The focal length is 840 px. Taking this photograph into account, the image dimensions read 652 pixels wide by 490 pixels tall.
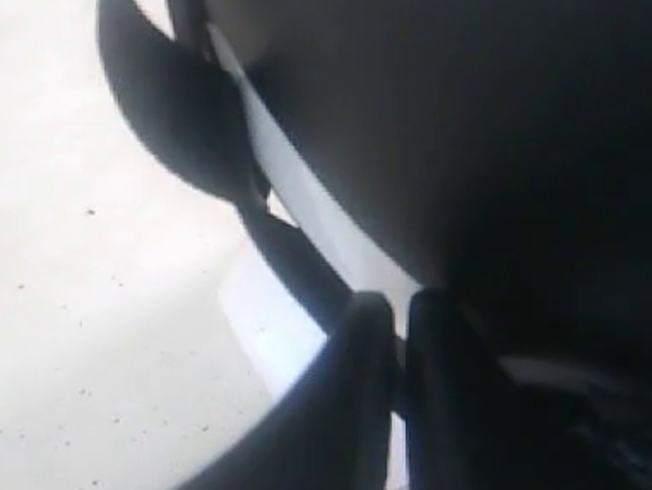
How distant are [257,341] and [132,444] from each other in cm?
7.6

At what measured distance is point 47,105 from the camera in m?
0.440

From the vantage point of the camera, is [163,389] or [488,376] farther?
[163,389]

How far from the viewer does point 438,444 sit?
0.075 m

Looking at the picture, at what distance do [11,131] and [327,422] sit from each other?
1.279ft

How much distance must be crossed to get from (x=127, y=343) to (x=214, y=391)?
0.046 metres

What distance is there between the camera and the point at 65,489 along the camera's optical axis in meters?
0.381

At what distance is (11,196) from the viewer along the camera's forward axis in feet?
1.380

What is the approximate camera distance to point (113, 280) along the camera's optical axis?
0.415 meters

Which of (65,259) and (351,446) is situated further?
(65,259)

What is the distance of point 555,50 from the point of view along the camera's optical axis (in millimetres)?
91

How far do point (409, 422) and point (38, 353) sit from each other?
0.326m

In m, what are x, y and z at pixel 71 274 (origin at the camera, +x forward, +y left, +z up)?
(0.412, 0.118, -0.013)

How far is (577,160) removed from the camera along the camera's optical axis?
0.093m

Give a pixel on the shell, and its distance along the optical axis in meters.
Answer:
(582, 52), 0.088 meters

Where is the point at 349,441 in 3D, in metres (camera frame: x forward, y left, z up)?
(0.079, -0.002, -0.018)

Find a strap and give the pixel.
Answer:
(161,84)

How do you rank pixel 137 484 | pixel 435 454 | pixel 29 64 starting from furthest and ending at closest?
pixel 29 64 > pixel 137 484 > pixel 435 454

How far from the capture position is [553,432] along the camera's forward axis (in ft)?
0.249
